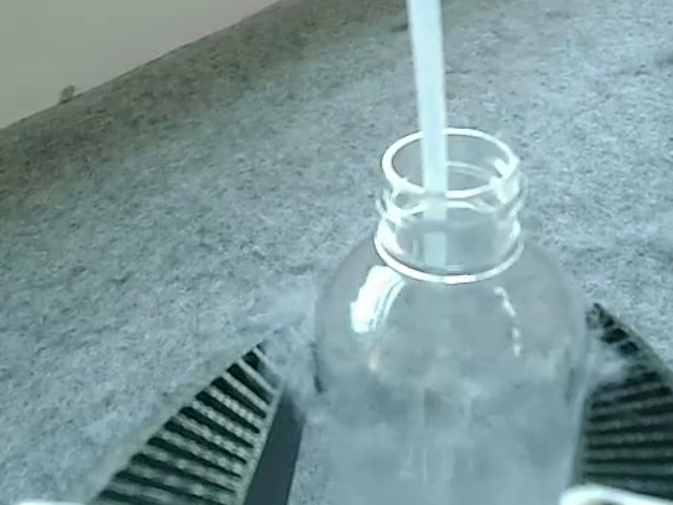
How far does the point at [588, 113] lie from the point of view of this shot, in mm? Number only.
381
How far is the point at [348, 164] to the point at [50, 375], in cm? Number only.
18.5
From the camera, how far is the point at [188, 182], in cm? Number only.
37.4
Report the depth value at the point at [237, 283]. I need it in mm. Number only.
310
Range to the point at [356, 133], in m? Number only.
0.392
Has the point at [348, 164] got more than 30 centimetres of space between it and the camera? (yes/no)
Yes
